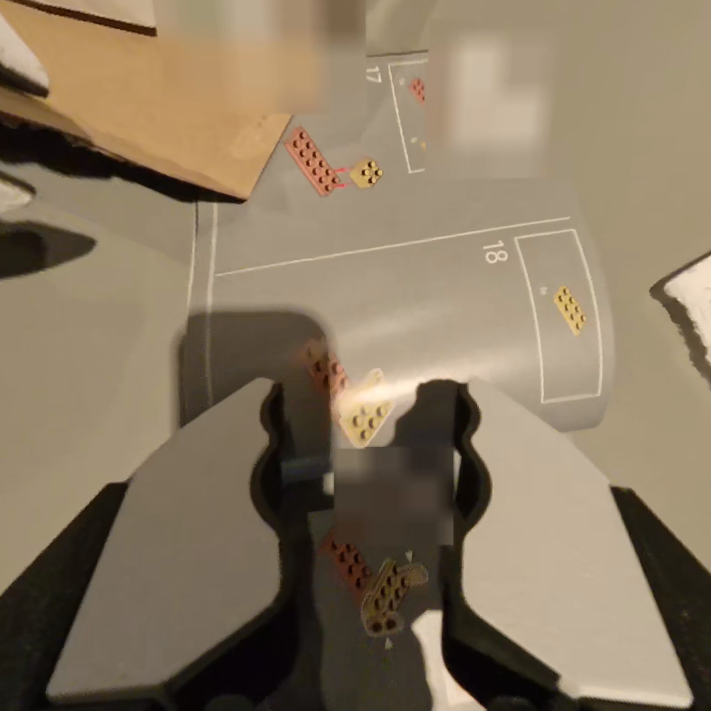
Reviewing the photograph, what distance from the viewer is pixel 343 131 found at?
0.214m

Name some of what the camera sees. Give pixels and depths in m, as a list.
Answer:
- open instruction booklet (397, 297): 0.166 m

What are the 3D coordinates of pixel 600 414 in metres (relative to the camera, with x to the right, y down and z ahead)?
(0.077, 0.020, 0.165)

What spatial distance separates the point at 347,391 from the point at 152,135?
0.123 metres

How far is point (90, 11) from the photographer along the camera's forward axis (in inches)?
8.30

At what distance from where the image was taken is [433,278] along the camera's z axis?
16.8 cm

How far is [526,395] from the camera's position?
0.159 metres

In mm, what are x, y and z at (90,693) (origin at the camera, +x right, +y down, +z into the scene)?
(-30, 39, 58)

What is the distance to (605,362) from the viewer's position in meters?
0.159

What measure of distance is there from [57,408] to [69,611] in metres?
0.133

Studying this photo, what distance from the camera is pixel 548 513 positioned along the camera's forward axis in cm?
8.4

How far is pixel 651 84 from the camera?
0.768ft

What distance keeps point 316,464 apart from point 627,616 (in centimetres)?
10.3

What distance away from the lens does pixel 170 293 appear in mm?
198
